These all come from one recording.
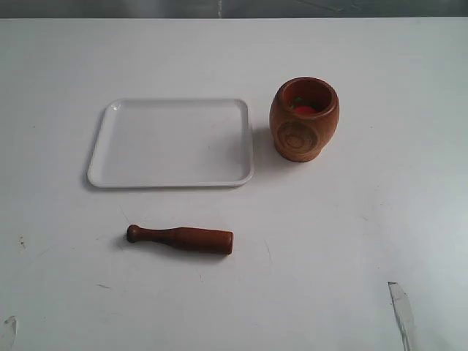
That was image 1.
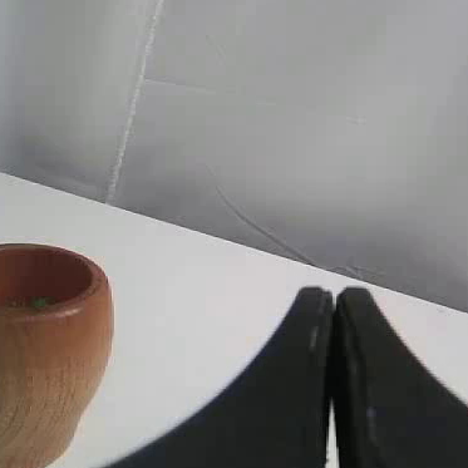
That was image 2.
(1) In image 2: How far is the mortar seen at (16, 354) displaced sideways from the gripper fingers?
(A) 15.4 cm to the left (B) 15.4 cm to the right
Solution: (A)
